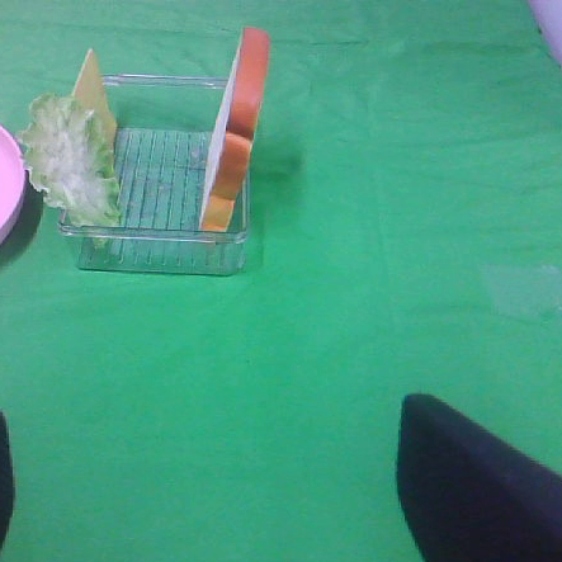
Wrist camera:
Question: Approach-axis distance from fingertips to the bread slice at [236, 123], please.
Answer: 31.4 cm

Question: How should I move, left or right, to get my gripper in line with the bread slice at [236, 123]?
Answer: right

